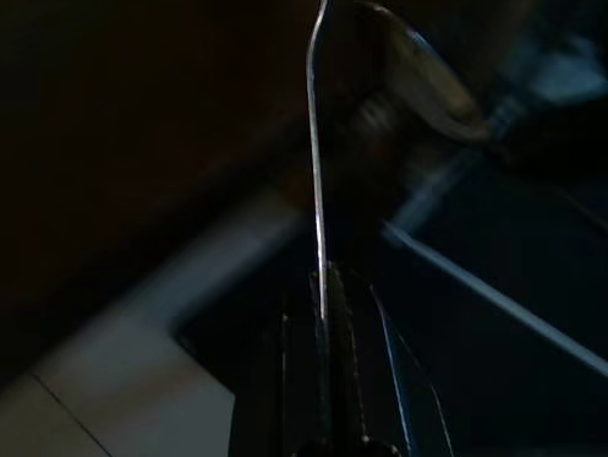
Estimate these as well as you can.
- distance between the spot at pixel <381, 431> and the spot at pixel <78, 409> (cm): 86.1
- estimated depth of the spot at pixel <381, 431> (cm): 6.8
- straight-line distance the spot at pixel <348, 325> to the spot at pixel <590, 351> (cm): 119.8
